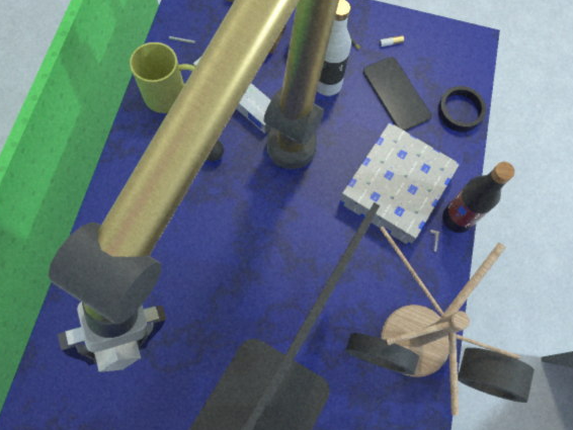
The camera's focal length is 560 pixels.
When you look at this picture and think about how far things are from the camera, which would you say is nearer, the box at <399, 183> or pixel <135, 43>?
box at <399, 183>

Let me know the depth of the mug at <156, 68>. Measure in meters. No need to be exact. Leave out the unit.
1.09

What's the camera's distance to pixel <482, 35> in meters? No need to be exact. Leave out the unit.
1.18

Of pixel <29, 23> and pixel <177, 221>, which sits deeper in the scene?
pixel <29, 23>

